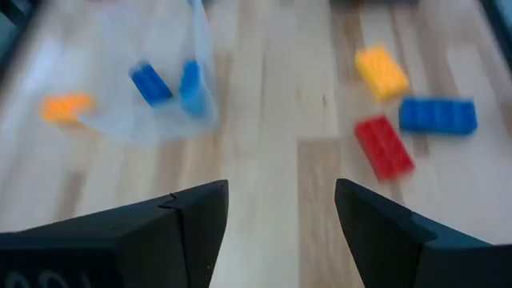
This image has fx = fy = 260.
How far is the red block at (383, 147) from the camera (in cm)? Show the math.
Actual size ≈ 6.5 cm
Edges: (369, 119), (398, 176)
Apparent size = sqrt((398 - 369)^2 + (176 - 119)^2) = 64 px
Distance from the camera = focal length * actual size / apparent size = 260 * 6.5 / 64 = 26.4 cm
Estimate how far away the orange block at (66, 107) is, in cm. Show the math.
Actual size ≈ 4.2 cm
Edges: (66, 94), (66, 123)
Apparent size = 123 - 94 = 29 px
Distance from the camera = focal length * actual size / apparent size = 260 * 4.2 / 29 = 37.7 cm
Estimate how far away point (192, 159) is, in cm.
31.4
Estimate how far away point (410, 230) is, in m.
0.06
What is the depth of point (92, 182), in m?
0.33
